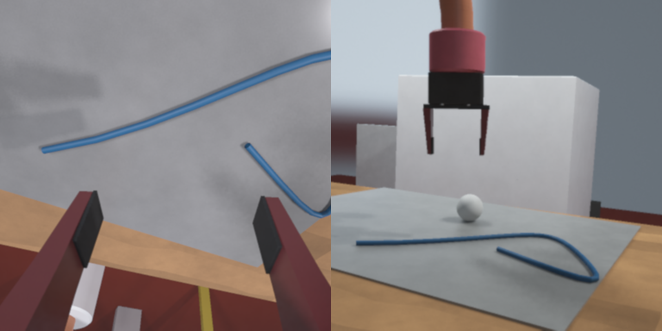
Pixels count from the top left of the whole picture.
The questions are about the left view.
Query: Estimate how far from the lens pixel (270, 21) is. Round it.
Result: 6 in.
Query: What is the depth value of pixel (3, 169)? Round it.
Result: 9 in.
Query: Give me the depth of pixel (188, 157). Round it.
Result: 9 in.
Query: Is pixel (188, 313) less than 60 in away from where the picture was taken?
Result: No.
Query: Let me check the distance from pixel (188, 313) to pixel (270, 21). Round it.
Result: 99 in.
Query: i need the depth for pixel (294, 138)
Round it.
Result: 8 in.
